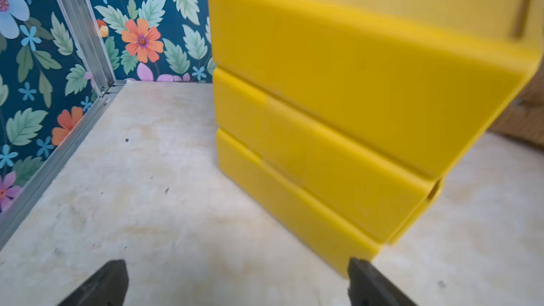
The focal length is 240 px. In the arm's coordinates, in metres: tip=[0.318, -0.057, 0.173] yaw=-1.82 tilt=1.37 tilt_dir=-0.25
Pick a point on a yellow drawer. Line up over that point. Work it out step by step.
Yellow drawer: pixel (372, 191)
Where the gripper would land: below the image
Error right in the image ≈ 0.097 m
Error up in the image ≈ 0.070 m
Image right, in the arm's axes = (cos(yaw), sin(yaw)) = (cos(-1.82), sin(-1.82)) = (-0.247, -0.969)
Image up, in the arm's axes = (-sin(yaw), cos(yaw)) = (0.969, -0.247)
Move = error right × image right + error up × image up = 0.097 × (-0.247, -0.969) + 0.070 × (0.969, -0.247) = (0.044, -0.111) m
New position = tip + move = (0.318, -0.057) + (0.044, -0.111) = (0.362, -0.168) m
Distance to move = √(0.044² + (-0.111)²) = 0.119 m
Lined up before the move (within 0.02 m)? 0.119 ≥ 0.02, so no
